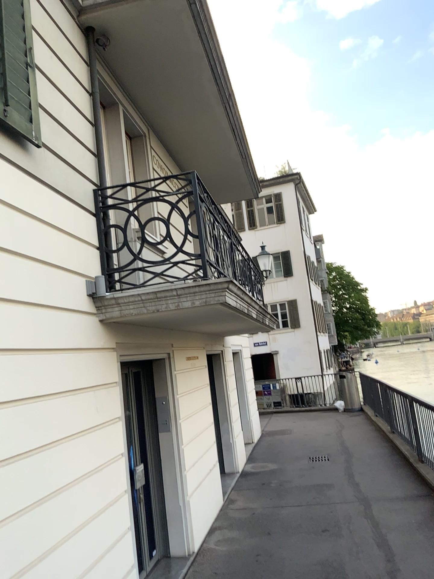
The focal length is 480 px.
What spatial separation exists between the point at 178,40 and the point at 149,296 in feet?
8.37

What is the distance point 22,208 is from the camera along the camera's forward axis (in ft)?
9.35

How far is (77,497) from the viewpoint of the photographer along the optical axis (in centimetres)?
298

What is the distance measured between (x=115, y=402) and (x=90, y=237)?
130 cm

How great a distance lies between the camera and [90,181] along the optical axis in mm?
3977

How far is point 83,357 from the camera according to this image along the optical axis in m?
3.36

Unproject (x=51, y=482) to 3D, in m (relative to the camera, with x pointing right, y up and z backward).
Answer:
(-0.94, -1.10, -2.73)

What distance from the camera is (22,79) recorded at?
2.78 metres

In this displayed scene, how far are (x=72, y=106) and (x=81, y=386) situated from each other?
7.03 ft

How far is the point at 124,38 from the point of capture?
4512mm

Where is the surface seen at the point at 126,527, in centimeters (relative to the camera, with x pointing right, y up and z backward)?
(-70, -183, -370)

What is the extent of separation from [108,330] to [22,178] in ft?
4.76

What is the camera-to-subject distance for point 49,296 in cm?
302

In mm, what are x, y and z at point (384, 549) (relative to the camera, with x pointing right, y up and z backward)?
(1629, -2561, -4723)

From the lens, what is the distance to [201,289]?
352 cm

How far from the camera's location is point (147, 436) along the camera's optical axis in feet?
16.2
